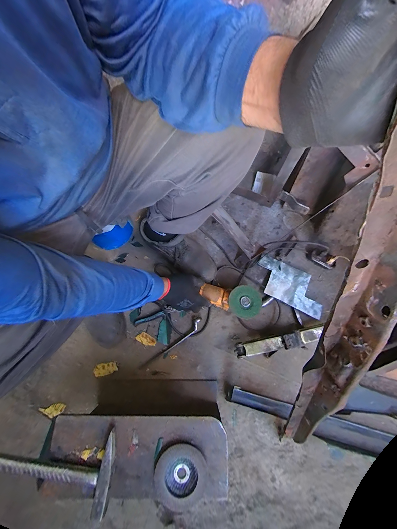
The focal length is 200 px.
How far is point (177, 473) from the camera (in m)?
0.341
